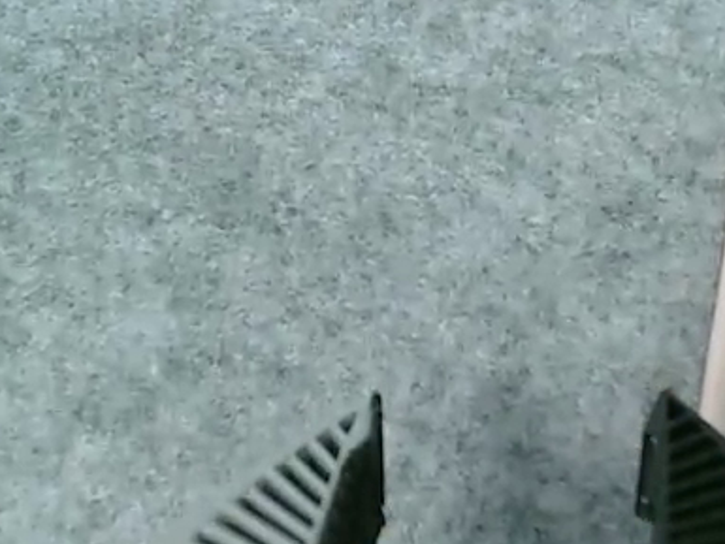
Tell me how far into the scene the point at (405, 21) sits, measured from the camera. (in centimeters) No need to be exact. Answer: 19 centimeters
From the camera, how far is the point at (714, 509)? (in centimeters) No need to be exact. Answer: 10 centimeters
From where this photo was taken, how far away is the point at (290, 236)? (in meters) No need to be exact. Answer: 0.18 meters
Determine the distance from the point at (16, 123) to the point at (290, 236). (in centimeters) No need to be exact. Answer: 6 centimeters
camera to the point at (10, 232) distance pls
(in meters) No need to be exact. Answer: 0.18 meters
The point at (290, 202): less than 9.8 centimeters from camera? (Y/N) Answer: N
